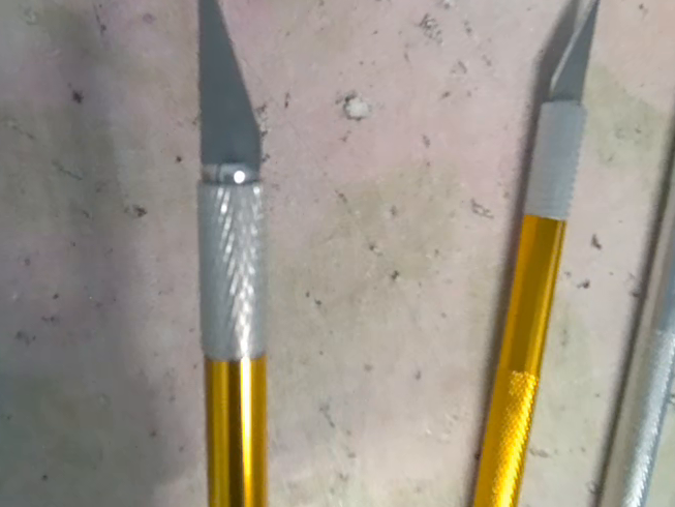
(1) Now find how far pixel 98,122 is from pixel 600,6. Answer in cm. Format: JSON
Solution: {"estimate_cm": 9.4}
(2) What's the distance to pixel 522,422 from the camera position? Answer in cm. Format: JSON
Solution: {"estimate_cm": 13.5}
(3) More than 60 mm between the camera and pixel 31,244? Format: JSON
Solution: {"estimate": true}
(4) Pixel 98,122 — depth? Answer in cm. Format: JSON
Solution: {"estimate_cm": 10.0}
